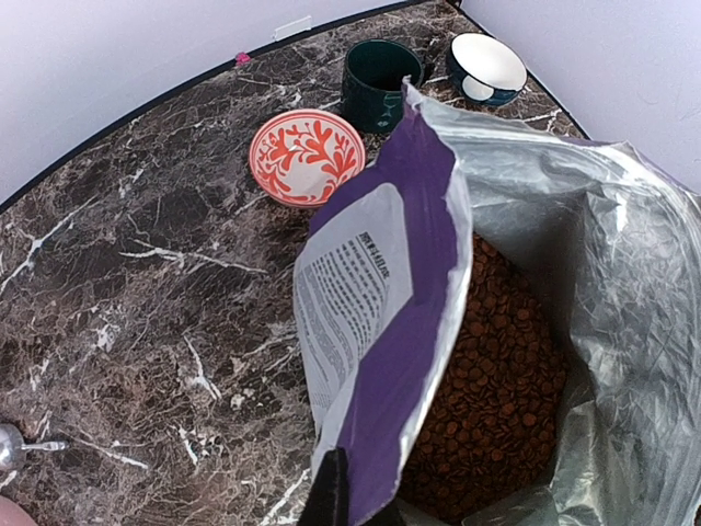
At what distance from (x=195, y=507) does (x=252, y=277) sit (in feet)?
0.809

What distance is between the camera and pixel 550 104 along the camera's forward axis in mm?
497

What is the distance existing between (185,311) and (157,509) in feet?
0.697

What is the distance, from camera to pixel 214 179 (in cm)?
40.4

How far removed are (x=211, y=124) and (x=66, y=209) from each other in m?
0.214

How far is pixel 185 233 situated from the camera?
382mm

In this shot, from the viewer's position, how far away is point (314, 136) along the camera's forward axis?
397 mm

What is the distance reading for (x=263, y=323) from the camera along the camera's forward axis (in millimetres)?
364

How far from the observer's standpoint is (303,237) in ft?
1.288

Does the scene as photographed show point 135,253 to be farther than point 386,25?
No

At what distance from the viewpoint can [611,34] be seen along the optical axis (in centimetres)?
39.7

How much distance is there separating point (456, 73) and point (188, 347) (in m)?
0.453

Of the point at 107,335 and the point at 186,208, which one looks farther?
the point at 186,208

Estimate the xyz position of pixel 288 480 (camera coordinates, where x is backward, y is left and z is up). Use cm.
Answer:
(-32.1, 5.1, -20.9)

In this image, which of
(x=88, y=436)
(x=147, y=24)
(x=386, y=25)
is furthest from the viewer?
(x=386, y=25)

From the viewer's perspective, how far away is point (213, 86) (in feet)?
1.450

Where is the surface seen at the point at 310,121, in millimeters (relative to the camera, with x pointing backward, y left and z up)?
(-383, 33, 153)
